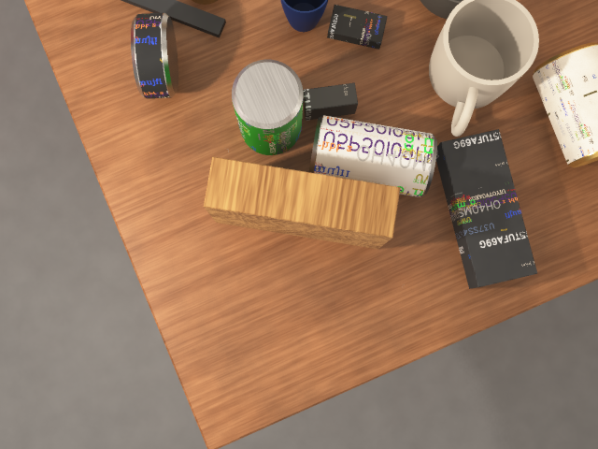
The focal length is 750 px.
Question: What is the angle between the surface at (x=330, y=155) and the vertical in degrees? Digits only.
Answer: 66

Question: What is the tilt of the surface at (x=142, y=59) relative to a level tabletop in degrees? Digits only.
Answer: 23

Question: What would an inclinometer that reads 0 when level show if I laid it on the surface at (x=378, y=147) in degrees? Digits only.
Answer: 5

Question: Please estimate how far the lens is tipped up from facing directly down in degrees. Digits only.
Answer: 7

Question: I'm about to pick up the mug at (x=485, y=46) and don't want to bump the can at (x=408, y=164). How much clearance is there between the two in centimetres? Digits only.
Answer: 1.7

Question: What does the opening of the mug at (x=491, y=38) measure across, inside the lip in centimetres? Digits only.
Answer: 8.2

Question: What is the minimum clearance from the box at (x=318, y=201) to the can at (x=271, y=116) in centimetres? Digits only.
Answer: 3.3

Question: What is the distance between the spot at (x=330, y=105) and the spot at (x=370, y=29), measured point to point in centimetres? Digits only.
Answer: 10.2

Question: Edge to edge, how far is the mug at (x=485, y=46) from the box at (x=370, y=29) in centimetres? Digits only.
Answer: 5.5

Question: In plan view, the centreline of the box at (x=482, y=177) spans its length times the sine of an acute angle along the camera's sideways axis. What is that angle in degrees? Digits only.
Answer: 18

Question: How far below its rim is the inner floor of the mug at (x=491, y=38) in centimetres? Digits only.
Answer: 9.1

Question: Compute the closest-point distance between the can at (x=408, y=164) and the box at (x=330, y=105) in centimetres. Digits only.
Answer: 0.6

